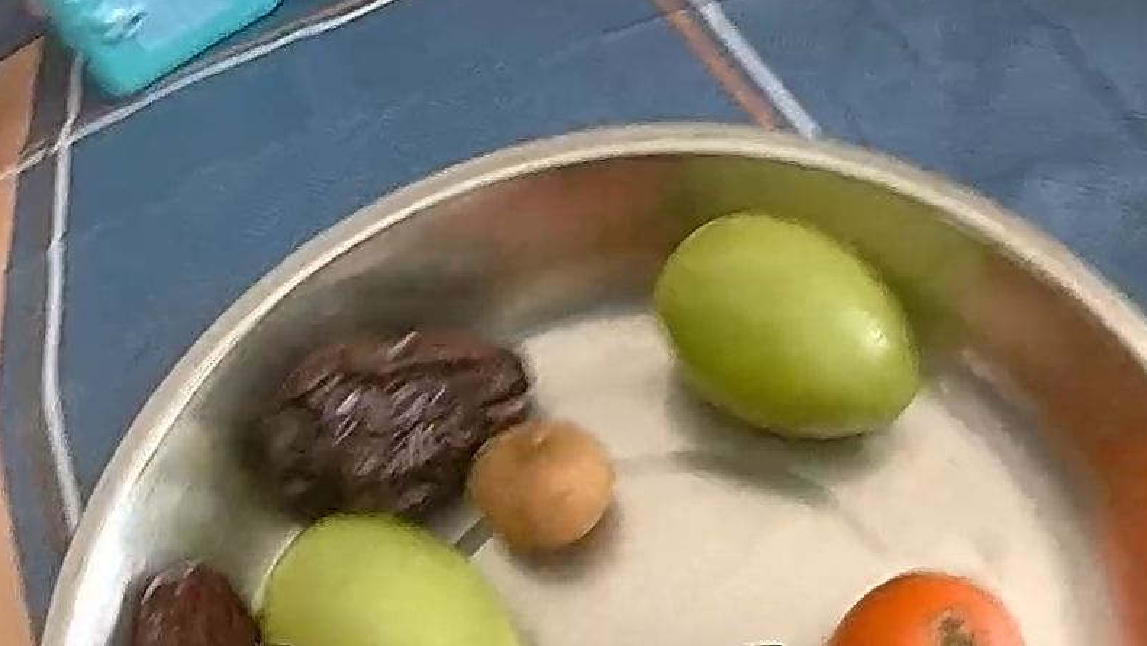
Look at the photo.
Seen from the wrist camera, is moving the small brown fruit located at 544,476 toward the metal bowl located at 1060,463 a move to the right or to the left?
Right.
With the gripper camera view in mind, would the small brown fruit located at 544,476 be wider than 50 millimetres?
No.
